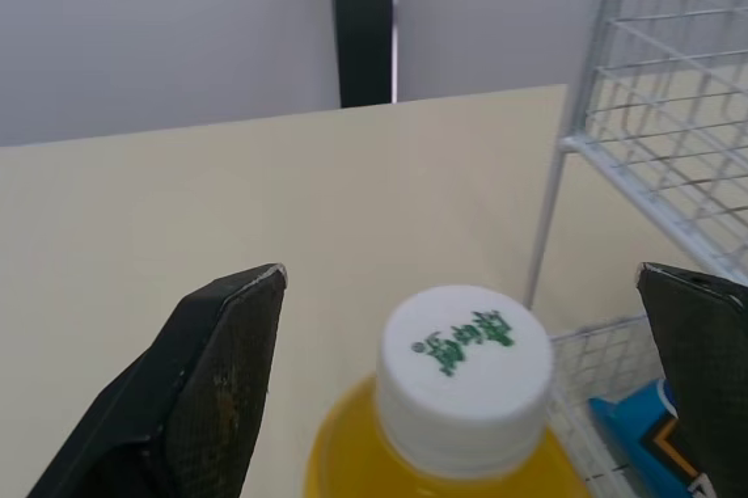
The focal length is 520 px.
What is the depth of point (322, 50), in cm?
61.5
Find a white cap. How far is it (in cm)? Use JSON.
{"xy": [465, 362], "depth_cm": 8.2}
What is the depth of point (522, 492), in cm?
9.3
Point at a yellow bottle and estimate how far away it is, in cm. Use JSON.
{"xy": [439, 454], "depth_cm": 8.1}
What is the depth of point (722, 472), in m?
0.075
